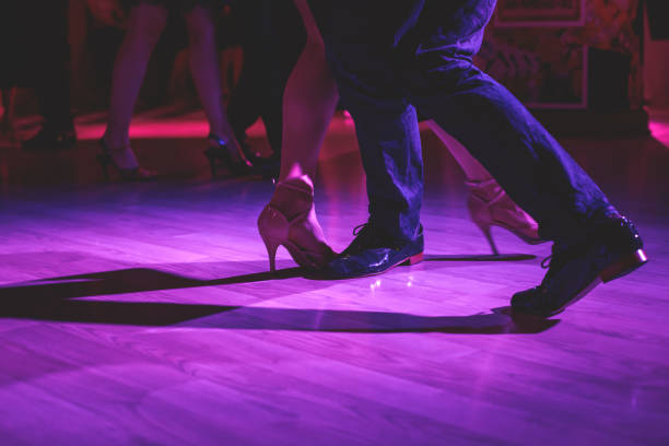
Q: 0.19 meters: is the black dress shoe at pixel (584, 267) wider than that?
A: No
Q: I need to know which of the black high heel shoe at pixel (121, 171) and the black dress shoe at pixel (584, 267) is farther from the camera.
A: The black high heel shoe
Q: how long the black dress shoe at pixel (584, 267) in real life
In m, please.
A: About 0.25 meters
